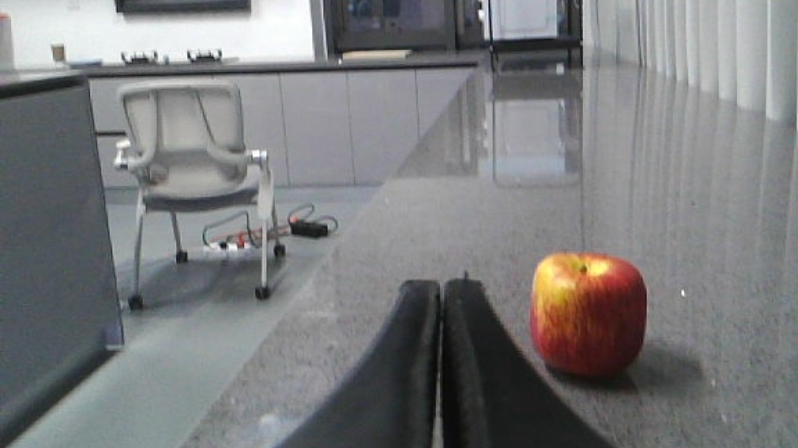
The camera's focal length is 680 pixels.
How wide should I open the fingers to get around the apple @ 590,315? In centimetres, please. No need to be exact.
7
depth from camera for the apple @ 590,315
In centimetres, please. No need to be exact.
39
